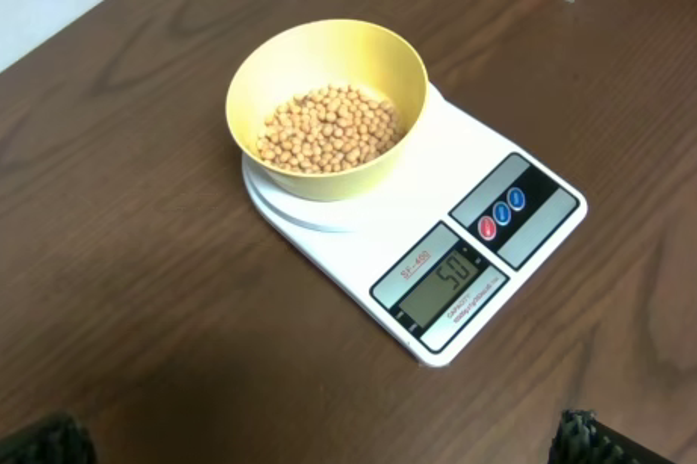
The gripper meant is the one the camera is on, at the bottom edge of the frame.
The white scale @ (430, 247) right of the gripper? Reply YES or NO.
YES

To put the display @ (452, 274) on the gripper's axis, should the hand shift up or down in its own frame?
down

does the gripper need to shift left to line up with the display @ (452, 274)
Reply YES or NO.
NO

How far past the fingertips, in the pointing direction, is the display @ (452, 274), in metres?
approx. 0.196 m

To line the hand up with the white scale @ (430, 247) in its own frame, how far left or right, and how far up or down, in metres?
right by 0.066 m, then down by 0.047 m

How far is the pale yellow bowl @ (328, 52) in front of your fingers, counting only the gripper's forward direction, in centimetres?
approx. 28.2 cm

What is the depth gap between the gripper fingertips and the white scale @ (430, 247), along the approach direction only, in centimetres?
approx. 20.9 cm

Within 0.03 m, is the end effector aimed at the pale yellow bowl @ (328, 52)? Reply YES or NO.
NO

